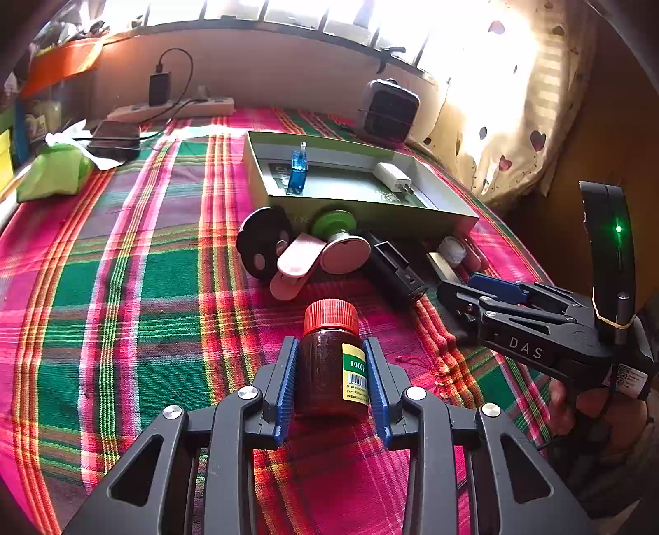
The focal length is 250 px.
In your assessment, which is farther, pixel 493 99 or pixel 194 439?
pixel 493 99

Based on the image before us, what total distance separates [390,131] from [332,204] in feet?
1.233

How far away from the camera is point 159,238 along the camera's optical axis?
150 mm

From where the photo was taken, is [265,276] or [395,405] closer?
[395,405]

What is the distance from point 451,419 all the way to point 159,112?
1.763 ft

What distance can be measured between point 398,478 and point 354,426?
37 millimetres

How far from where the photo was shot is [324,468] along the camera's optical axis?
3.61 inches

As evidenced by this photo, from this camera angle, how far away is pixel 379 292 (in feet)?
0.574

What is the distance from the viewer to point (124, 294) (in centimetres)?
11.5

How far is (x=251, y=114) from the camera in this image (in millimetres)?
402

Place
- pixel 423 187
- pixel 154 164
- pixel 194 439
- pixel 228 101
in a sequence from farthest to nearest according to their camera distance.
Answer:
pixel 228 101
pixel 423 187
pixel 154 164
pixel 194 439

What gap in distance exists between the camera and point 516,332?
0.340 ft

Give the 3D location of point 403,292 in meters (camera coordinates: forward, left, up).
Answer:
(0.158, -0.048, -0.008)

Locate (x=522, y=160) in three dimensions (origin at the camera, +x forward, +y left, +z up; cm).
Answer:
(51.0, -55.9, 34.3)

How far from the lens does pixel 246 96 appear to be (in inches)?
17.63

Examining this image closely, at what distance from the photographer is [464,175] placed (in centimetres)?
59.0

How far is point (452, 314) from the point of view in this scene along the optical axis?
18.2cm

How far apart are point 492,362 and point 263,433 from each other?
17.7cm

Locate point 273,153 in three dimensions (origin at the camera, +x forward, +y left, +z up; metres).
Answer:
(0.261, 0.063, 0.145)

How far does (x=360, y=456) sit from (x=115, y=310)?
15.4 centimetres

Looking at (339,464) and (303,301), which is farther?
(303,301)

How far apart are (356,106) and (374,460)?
0.700 meters

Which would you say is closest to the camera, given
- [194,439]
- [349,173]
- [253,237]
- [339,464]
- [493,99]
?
[194,439]
